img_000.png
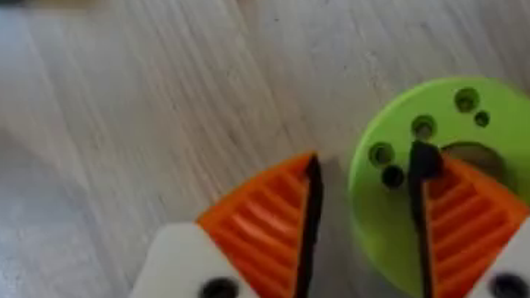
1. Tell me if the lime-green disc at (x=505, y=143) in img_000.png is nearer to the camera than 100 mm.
Nope.
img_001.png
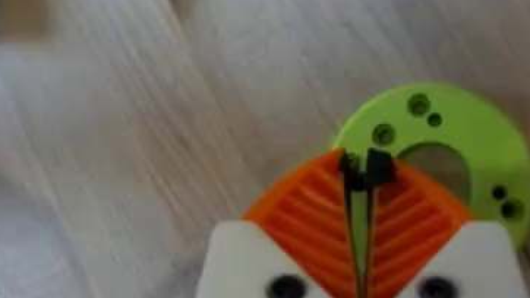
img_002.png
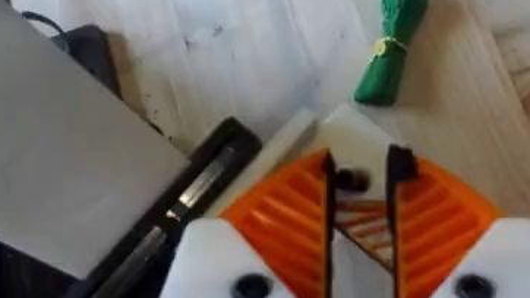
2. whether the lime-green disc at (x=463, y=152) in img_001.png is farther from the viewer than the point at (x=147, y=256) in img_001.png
Nope.
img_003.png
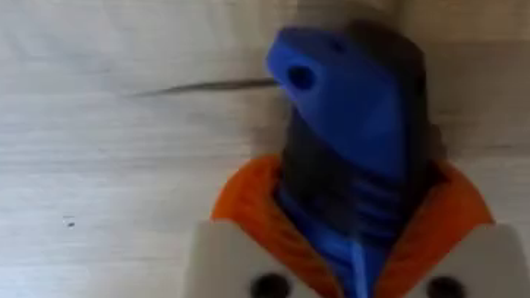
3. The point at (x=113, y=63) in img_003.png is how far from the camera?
Around 192 mm.
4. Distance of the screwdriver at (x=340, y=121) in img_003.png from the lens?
Around 163 mm.
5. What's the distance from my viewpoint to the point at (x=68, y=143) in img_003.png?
Around 210 mm.
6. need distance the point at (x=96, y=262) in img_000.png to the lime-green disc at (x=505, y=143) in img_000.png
Around 179 mm.
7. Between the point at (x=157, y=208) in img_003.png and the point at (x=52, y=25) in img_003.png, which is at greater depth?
The point at (x=157, y=208) in img_003.png.
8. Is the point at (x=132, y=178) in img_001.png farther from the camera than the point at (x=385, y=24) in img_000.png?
Yep.
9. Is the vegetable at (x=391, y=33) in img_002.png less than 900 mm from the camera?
Yep.
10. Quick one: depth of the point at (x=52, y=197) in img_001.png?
Around 278 mm.
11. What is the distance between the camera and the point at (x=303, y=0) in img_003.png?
Around 171 mm.
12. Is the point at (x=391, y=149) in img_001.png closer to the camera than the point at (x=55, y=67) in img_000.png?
Yep.
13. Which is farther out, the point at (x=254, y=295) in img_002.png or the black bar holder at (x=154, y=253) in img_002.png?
The black bar holder at (x=154, y=253) in img_002.png.
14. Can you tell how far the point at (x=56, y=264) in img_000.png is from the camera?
Around 249 mm.
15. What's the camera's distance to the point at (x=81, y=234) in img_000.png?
Around 248 mm.
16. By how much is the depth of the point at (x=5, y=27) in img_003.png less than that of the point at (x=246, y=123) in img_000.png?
47 mm.
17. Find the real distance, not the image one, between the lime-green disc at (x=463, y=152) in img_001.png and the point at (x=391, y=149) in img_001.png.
Around 31 mm.
